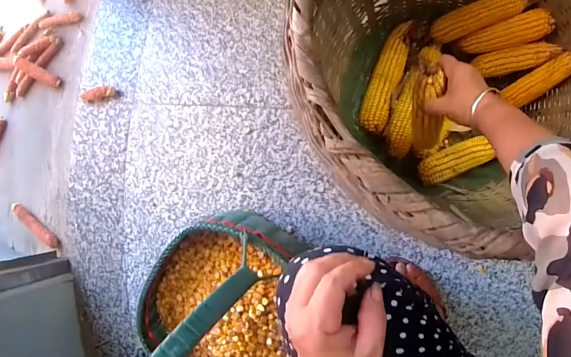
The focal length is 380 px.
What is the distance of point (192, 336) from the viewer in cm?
28.5

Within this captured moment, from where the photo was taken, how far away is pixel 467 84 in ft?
1.29

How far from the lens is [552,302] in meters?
0.20

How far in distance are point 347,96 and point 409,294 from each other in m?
0.43

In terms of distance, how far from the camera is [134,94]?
2.615 ft

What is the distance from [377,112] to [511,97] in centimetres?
25.3

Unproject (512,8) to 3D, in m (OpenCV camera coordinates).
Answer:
(0.367, -0.294, 0.502)

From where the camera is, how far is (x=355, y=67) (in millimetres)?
666

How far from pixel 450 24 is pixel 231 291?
1.907 ft

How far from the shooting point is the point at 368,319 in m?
0.26

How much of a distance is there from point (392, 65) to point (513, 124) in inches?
13.85

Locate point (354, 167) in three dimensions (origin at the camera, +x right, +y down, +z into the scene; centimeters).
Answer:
(5.8, -0.9, 31.3)

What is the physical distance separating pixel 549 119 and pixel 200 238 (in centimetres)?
63.0

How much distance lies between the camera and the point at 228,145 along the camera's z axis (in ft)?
2.45

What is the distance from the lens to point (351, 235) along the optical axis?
70.5 centimetres

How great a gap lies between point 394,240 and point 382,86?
289 millimetres

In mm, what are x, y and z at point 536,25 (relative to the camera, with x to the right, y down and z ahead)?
(406, -263, 488)

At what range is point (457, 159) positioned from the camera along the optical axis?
0.59 metres
